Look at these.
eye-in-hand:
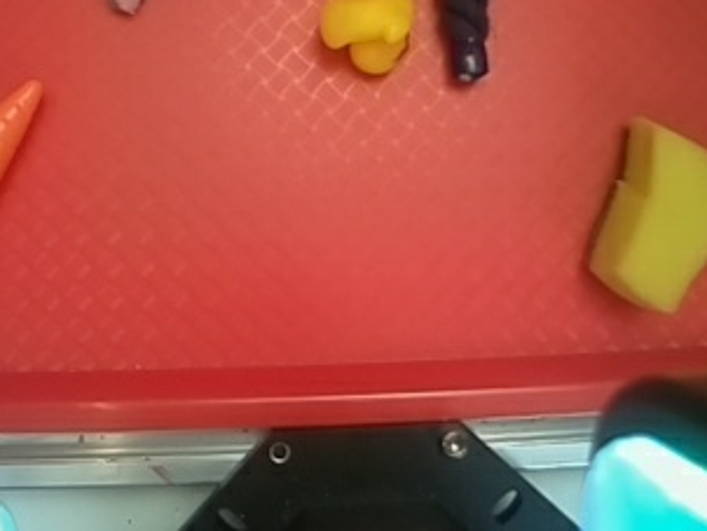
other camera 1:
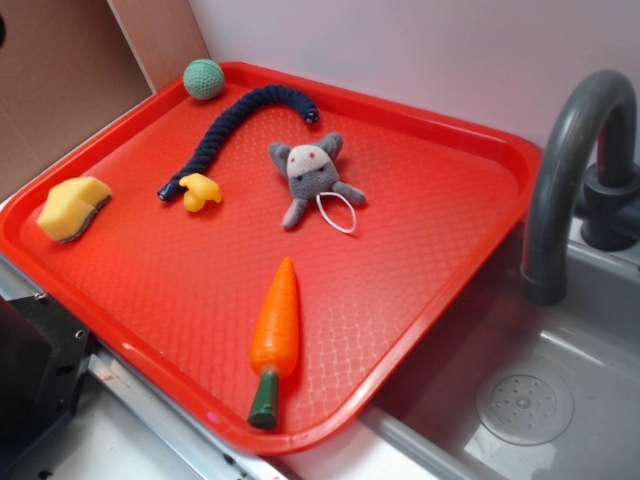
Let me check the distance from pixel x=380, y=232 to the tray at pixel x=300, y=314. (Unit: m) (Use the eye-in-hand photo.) 0.04 meters.
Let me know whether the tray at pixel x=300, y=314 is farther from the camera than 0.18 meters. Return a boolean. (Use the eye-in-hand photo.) True
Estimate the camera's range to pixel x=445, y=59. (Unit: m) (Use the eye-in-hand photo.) 0.28 meters.
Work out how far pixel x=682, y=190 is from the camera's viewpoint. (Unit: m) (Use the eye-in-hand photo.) 0.27 meters.
